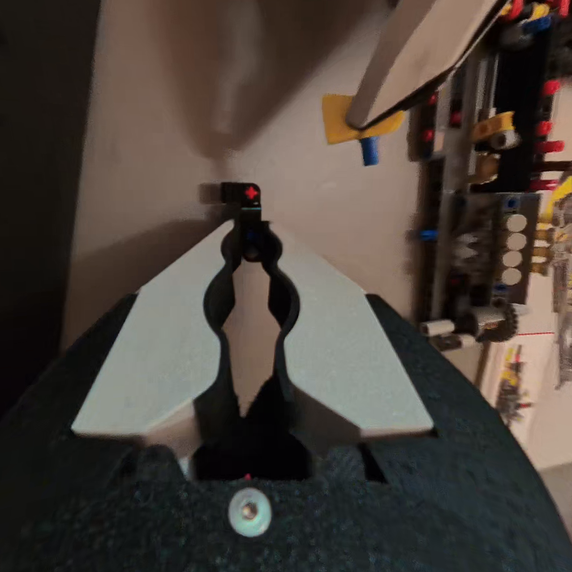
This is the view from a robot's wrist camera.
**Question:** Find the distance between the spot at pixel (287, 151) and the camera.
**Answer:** roughly 15.2 centimeters

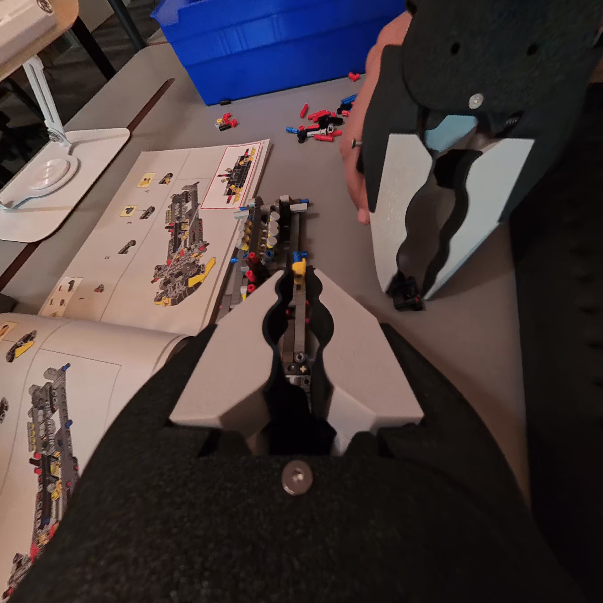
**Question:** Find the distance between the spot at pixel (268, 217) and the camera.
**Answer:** roughly 21.8 centimeters

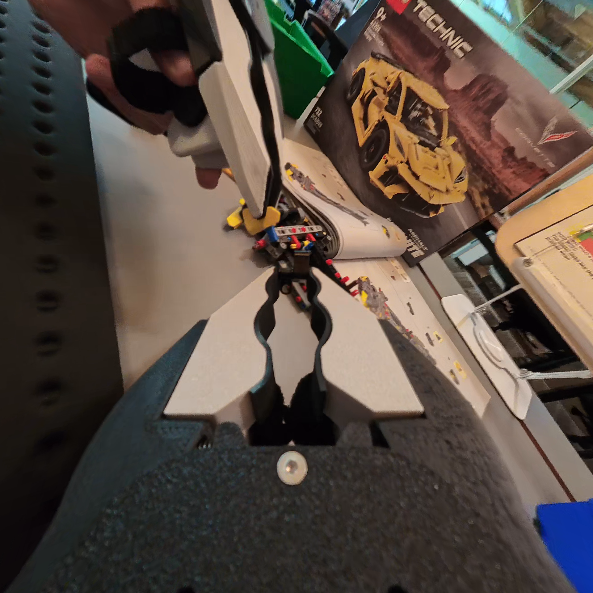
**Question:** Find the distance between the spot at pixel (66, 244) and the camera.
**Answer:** roughly 13.5 centimeters

